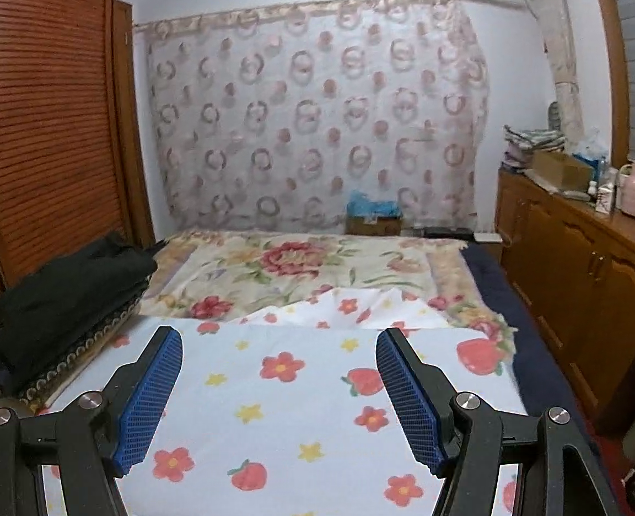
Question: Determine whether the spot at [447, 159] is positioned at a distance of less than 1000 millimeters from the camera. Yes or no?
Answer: no

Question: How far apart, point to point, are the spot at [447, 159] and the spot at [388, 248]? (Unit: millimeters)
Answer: 971 millimeters

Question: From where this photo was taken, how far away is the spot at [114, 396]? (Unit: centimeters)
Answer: 7.4 centimeters

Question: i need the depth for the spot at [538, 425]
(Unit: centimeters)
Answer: 7.1 centimeters

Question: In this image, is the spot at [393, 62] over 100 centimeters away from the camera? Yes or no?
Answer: yes

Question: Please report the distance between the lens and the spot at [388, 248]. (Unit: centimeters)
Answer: 141.6 centimeters

